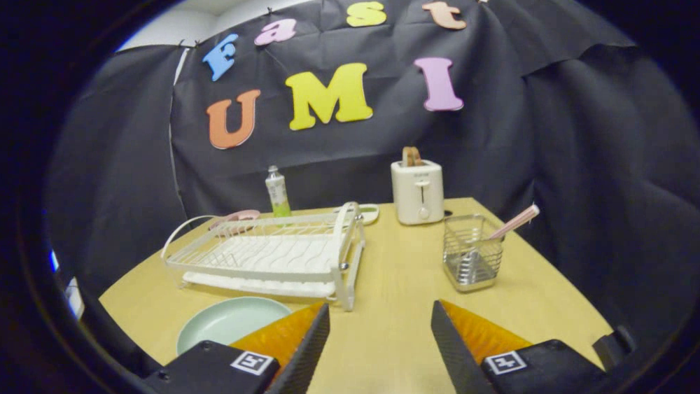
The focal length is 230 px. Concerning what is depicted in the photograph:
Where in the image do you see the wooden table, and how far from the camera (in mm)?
(391, 352), 187 mm

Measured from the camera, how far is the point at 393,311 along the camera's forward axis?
0.26 m

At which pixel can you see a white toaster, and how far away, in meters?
[418, 192], 0.536 meters

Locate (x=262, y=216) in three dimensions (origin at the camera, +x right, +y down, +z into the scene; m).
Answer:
(-0.343, 0.079, 0.833)

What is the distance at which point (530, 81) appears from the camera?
0.59m

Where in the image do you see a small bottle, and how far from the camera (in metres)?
(276, 192), 0.667 metres

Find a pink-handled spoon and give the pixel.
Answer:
[513, 222]

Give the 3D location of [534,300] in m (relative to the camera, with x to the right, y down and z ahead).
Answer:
(0.257, 0.165, 0.204)

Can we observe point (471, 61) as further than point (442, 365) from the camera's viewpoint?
Yes

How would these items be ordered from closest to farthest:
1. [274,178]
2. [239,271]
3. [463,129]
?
[239,271] < [274,178] < [463,129]

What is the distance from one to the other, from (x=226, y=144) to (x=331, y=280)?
36.95 inches

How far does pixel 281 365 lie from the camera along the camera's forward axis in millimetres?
64

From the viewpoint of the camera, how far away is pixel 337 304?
29.6 cm

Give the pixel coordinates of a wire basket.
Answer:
(470, 254)

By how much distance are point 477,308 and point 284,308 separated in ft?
0.86

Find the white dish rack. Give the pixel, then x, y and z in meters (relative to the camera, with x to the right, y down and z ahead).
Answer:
[272,255], at (-0.175, 0.141, 0.464)

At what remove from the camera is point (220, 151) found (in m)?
0.92

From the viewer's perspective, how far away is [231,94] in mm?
856

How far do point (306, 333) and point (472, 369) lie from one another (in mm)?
83

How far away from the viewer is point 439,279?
32.2 centimetres

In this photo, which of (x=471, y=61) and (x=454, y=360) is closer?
(x=454, y=360)

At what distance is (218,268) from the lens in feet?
0.98

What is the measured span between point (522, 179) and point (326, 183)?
2.759ft
